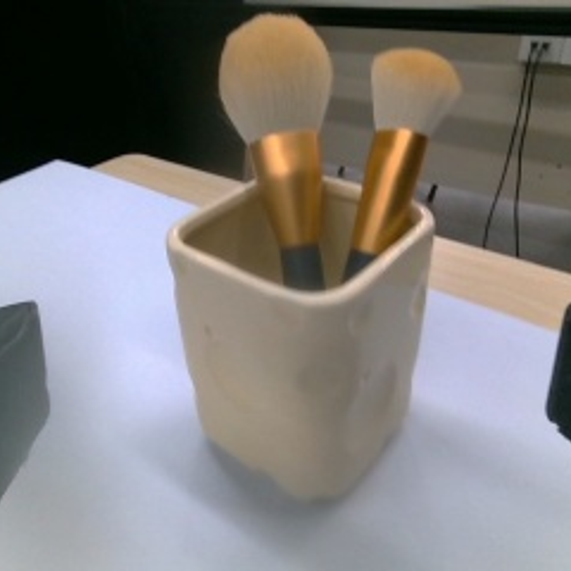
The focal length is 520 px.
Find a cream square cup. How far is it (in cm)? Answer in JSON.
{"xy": [300, 355], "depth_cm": 16.4}
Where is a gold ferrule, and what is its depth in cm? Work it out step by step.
Location: (286, 151)
Edges: (283, 135), (296, 246)
Apparent size = sqrt((296 - 283)^2 + (246 - 135)^2) = 112 px
Physical size: about 4.5 cm
Depth = focal length * physical size / apparent size = 520 * 4.5 / 112 = 20.9 cm
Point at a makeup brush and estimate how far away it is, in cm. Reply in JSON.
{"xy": [277, 77], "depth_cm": 20.0}
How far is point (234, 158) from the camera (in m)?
1.40
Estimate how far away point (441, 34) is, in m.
1.24
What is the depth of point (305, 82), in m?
0.20
